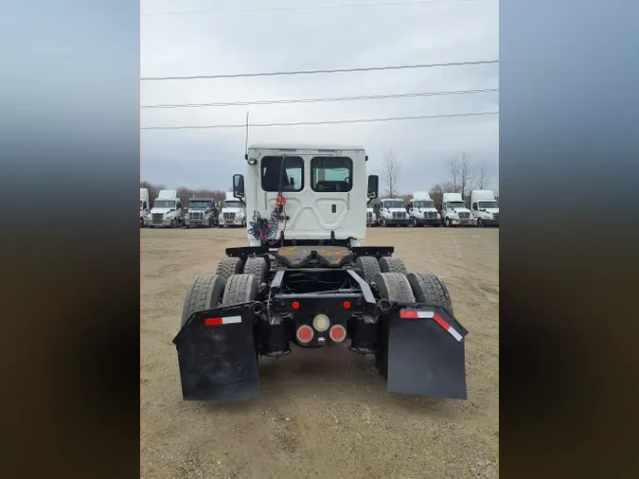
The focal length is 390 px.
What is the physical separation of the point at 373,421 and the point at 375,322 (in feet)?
2.68

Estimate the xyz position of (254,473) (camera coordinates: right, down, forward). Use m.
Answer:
(-0.44, 1.56, 2.58)

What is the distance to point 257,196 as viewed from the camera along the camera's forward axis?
239 inches

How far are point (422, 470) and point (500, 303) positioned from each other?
6.24ft

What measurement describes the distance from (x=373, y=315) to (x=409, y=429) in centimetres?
95

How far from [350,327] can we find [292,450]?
116cm

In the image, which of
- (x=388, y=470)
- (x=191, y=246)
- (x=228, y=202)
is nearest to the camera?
(x=388, y=470)

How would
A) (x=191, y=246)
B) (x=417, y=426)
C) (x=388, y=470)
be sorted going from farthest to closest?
(x=191, y=246) > (x=417, y=426) > (x=388, y=470)

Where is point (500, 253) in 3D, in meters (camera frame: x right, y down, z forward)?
(0.57, 0.04, 1.23)

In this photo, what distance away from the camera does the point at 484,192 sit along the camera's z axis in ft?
88.5

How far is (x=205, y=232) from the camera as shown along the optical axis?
24.5 m

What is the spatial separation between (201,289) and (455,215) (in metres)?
25.3

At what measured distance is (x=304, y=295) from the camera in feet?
11.4

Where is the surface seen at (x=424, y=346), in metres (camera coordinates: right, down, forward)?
(0.91, 0.93, 3.36)

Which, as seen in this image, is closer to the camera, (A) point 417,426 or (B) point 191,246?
(A) point 417,426

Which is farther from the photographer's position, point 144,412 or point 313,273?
point 313,273

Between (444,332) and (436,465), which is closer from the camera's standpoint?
(436,465)

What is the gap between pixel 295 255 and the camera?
496 cm

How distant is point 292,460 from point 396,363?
116 cm

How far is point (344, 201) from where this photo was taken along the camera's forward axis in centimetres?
621

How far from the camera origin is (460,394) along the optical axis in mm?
3309

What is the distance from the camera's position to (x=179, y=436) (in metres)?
3.02

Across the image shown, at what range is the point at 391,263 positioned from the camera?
204 inches
